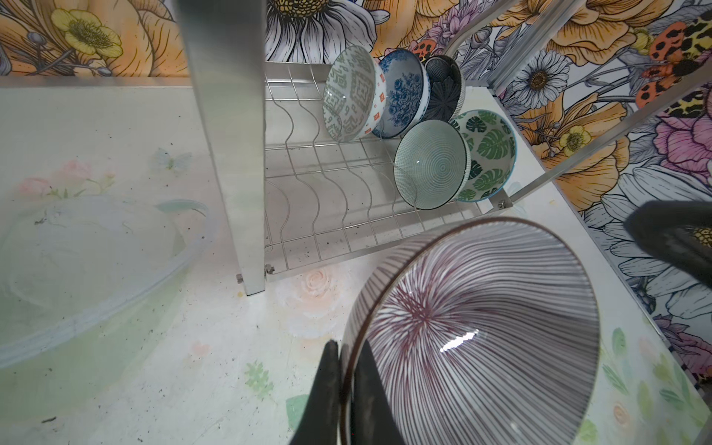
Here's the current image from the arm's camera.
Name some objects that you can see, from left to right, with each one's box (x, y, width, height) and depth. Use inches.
clear plastic bowl: [0, 195, 217, 224], 9.8 in
metal dish rack: [177, 0, 535, 295], 13.0 in
beige patterned bowl: [323, 46, 63, 96], 14.2 in
black patterned bowl: [340, 218, 259, 227], 5.2 in
blue floral bowl: [373, 49, 57, 89], 15.9 in
light green bowl: [394, 120, 76, 90], 13.9 in
black patterned bowl: [423, 55, 42, 67], 16.9 in
light green bowl: [450, 110, 67, 92], 14.9 in

